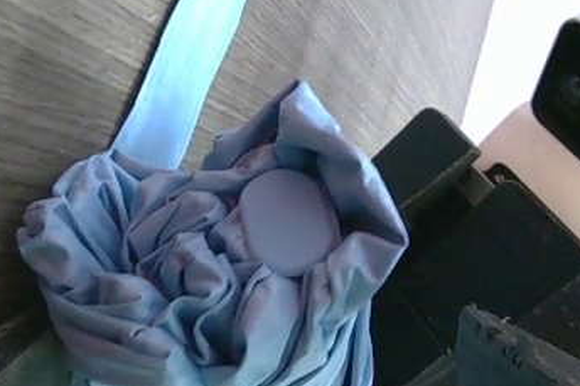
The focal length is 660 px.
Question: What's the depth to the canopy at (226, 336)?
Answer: Around 11.5 cm.

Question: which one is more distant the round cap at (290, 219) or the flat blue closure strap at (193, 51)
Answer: The flat blue closure strap is further.

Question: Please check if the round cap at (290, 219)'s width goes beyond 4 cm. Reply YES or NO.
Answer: NO.

